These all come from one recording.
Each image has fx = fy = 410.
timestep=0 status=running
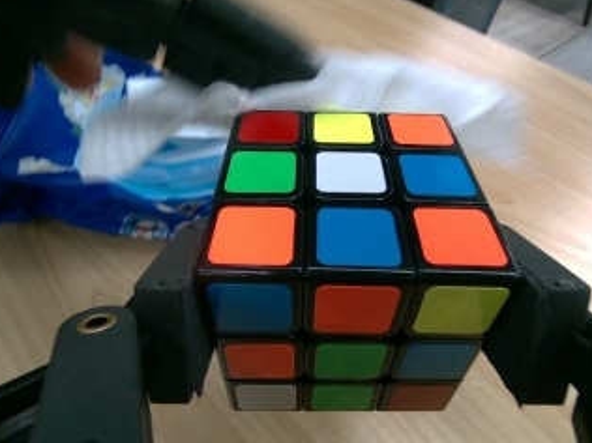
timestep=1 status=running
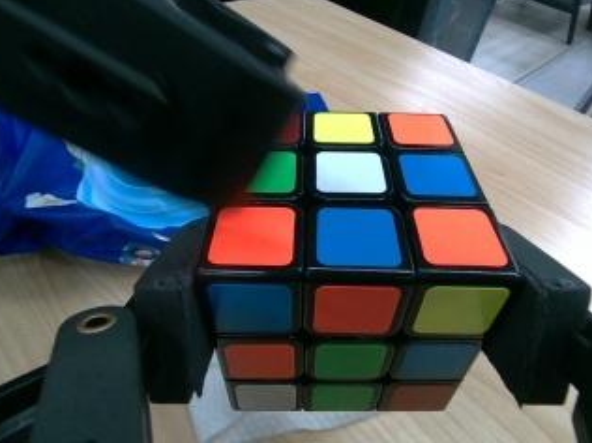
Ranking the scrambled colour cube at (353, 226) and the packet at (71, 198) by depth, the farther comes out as the packet.
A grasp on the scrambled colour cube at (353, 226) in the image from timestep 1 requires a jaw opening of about 0.051 m.
